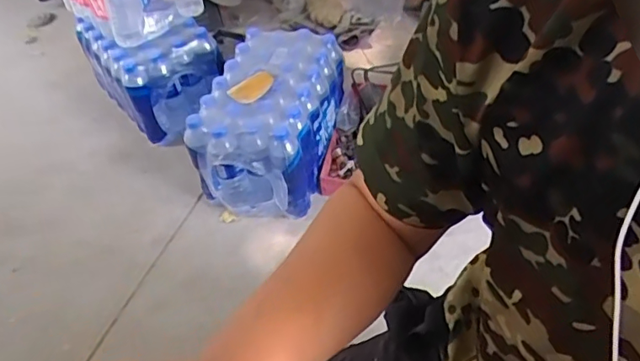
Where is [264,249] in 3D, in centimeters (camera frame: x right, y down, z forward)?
(-11.6, 14.5, 111.2)

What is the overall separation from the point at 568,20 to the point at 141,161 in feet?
3.92

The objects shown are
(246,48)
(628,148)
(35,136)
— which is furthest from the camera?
(35,136)

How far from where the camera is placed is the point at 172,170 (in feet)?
4.22

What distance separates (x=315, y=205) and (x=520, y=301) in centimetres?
84.1

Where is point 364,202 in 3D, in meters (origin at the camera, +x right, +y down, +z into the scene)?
(0.033, 0.016, 0.398)

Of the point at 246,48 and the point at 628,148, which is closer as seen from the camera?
the point at 628,148

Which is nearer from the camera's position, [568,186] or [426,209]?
[568,186]

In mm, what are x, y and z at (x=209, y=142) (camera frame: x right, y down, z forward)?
(-218, -76, 1040)

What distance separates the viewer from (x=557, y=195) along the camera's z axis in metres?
0.26

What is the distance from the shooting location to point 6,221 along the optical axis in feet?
3.74

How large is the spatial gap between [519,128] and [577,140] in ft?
0.11

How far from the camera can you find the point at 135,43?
4.043ft

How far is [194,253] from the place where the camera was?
109.0 cm

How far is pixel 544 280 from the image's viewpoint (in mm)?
288

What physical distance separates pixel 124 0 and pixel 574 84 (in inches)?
45.53

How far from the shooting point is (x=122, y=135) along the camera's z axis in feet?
4.52

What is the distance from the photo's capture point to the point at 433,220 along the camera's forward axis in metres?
0.39

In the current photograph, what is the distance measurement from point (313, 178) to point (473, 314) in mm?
681

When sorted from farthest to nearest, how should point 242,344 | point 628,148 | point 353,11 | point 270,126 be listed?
point 353,11, point 270,126, point 242,344, point 628,148

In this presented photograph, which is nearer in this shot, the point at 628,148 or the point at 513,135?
the point at 628,148

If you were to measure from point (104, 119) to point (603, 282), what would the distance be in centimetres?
139.2

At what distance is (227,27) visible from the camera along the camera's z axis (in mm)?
1695
